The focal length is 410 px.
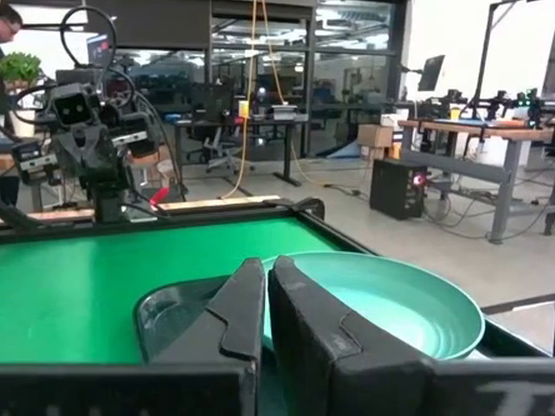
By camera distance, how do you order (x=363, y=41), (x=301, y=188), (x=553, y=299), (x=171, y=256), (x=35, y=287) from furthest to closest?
(x=363, y=41)
(x=301, y=188)
(x=553, y=299)
(x=171, y=256)
(x=35, y=287)

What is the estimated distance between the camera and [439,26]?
201.18 inches

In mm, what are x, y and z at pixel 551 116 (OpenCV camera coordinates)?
(2113, -707, 3354)

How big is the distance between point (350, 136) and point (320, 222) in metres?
5.510

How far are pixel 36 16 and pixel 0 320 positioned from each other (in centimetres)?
497.1

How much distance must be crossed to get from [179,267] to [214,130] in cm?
446.6

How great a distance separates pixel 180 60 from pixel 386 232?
319.6 centimetres

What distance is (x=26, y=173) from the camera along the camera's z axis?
19.95 inches

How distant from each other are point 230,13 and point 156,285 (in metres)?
5.106

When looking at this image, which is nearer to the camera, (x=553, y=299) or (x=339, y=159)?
(x=553, y=299)

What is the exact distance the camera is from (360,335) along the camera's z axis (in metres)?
0.067

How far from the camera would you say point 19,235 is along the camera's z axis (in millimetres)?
647

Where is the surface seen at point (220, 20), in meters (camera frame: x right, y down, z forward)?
(-0.709, -2.307, 4.938)

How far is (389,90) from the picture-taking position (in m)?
6.070

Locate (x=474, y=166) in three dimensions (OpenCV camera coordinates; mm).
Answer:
(1572, -332, 3432)

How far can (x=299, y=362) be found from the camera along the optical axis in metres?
0.075

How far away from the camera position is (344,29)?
222.80 inches

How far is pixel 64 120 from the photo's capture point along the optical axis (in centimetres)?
50.9

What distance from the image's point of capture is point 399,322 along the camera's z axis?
1.517 feet

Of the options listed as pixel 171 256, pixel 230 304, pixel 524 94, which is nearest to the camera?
pixel 230 304

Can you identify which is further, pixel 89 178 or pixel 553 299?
pixel 553 299

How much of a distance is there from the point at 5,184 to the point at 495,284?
8.950ft

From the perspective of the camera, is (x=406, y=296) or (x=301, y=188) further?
(x=301, y=188)
